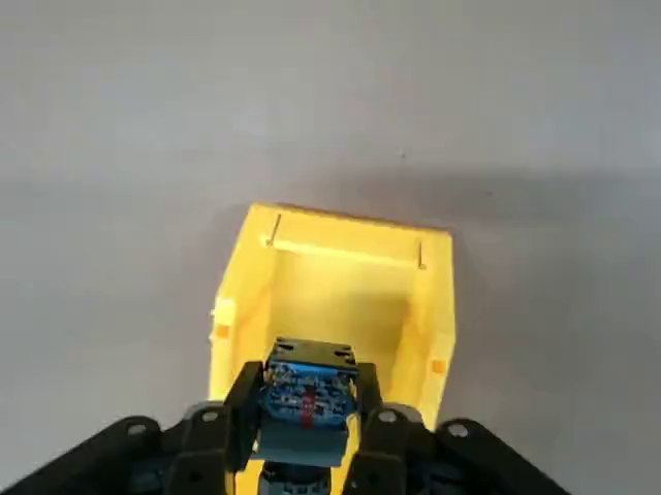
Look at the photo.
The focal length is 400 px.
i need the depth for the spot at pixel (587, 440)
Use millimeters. 257 mm
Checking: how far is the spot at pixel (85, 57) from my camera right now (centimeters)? 22.4 cm
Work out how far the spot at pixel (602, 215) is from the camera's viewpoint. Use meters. 0.225 m
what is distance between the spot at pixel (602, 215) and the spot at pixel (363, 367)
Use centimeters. 17.7 cm
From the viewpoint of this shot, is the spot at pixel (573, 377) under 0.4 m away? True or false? true
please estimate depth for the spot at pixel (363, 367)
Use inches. 5.5 in
